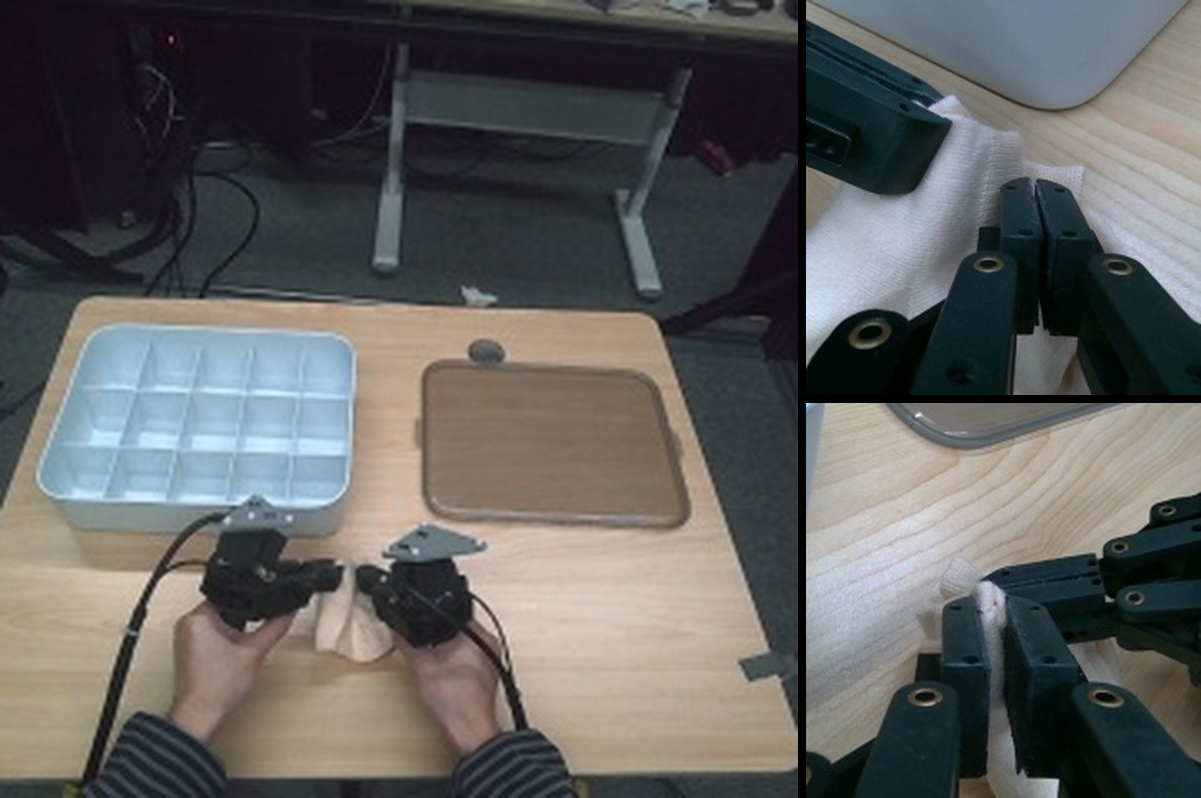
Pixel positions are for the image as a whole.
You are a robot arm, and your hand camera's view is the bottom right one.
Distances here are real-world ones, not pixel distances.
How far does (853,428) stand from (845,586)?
93 millimetres

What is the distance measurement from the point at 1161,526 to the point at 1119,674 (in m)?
0.076

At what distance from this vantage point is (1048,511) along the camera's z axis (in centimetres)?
23.5

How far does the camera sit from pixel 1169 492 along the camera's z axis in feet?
1.014

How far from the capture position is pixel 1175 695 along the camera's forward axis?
0.207m

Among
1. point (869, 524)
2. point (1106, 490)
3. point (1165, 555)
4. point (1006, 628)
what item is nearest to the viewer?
point (1006, 628)

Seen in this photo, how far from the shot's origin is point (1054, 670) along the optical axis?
77 mm

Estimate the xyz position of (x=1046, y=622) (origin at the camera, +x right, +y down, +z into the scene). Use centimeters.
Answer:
(0.9, 0.5, 9.4)

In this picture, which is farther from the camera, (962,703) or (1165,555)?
(1165,555)

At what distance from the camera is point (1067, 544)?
0.229m

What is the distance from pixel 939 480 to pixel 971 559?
48 millimetres

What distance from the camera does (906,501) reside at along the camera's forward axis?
192 mm

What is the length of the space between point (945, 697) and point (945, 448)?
0.185 metres

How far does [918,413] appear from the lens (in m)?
0.224

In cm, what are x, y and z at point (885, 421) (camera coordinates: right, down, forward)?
(-6.2, -9.5, 21.4)

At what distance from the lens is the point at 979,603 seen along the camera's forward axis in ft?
0.342

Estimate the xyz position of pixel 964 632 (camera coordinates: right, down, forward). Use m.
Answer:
(-0.009, 0.007, 0.089)

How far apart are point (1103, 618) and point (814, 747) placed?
95 mm

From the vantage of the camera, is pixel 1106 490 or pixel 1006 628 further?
pixel 1106 490

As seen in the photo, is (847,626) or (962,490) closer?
(847,626)

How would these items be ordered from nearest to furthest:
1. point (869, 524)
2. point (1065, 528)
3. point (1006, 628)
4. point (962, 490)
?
point (1006, 628), point (869, 524), point (962, 490), point (1065, 528)

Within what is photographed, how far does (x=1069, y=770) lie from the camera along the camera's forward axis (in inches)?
2.95

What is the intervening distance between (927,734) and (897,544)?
12.9 cm
